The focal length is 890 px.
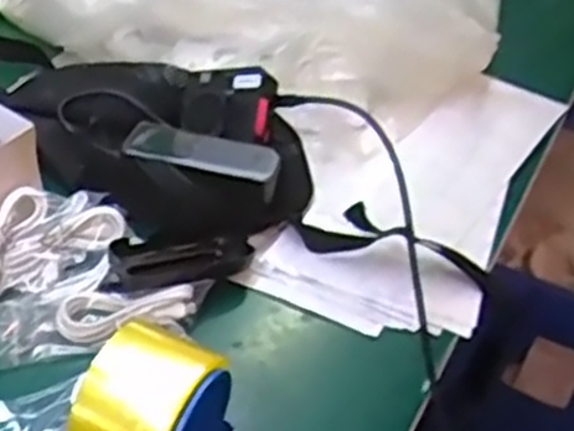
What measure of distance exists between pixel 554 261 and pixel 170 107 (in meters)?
0.644

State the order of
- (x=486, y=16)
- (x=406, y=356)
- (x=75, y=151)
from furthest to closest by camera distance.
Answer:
(x=486, y=16) → (x=75, y=151) → (x=406, y=356)

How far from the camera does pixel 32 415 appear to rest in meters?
0.546

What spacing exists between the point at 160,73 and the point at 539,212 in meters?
0.725

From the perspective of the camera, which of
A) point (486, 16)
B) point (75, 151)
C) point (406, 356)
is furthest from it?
point (486, 16)

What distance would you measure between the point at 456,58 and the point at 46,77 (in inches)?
15.90

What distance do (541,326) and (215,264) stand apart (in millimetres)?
647

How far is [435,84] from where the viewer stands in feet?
3.056

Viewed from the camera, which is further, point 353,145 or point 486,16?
point 486,16

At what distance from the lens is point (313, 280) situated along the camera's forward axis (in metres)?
0.687

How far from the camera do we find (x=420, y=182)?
2.622 ft

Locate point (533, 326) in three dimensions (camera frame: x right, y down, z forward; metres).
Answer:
(0.324, 0.149, 1.201)

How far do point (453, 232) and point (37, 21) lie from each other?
494mm

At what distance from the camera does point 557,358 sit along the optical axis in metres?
1.225

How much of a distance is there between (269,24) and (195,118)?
200 millimetres

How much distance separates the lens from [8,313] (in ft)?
1.972

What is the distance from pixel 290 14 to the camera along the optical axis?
939 millimetres

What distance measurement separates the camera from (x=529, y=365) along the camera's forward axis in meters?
1.246

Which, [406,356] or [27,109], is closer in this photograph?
[406,356]

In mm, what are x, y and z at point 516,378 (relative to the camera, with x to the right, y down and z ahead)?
(320, 230, 1265)

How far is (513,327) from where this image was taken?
121.7 centimetres

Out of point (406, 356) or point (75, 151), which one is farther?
point (75, 151)

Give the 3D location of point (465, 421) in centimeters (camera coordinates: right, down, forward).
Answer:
(26.3, 30.7, 132.5)
